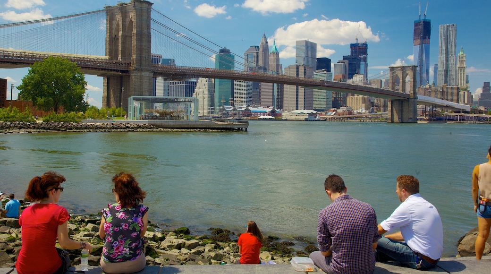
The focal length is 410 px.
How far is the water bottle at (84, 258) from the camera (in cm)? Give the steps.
Edge pixels: (84, 249), (84, 271)
Real size ≈ 20.2 cm
Apparent size = 271 − 249 = 22 px
Distance = focal length × real size ÷ apparent size = 410 × 20.2 ÷ 22 = 376.5 cm
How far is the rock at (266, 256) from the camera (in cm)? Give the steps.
Edge pixels: (259, 256), (271, 256)
Real size ≈ 18.8 cm
Apparent size = 271 − 259 = 12 px
Distance = focal length × real size ÷ apparent size = 410 × 18.8 ÷ 12 = 642.3 cm
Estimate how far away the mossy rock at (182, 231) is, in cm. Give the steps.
Edge pixels: (173, 230), (190, 231)
Real size ≈ 30.6 cm
Apparent size = √((190 − 173)² + (231 − 230)²) = 17 px
Distance = focal length × real size ÷ apparent size = 410 × 30.6 ÷ 17 = 738.0 cm
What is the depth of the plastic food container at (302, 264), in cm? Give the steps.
Edge pixels: (290, 263), (314, 265)
Real size ≈ 21.2 cm
Apparent size = √((314 − 290)² + (265 − 263)²) = 24 px
Distance = focal length × real size ÷ apparent size = 410 × 21.2 ÷ 24 = 362.2 cm
